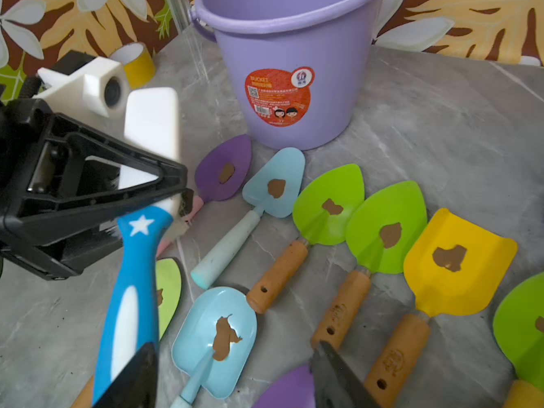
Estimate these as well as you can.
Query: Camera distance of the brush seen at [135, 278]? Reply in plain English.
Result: Somewhere near 0.113 metres.
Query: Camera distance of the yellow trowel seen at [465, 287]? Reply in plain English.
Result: Somewhere near 0.277 metres.
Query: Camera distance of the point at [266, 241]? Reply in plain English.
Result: Somewhere near 0.328 metres.
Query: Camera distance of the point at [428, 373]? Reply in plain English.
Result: Somewhere near 0.249 metres.
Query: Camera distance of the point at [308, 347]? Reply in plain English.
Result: Somewhere near 0.265 metres.
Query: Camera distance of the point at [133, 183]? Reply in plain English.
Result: Somewhere near 0.144 metres.
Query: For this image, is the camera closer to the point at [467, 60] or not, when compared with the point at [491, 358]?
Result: no
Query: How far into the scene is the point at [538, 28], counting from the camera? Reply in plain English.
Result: That's 0.431 metres.
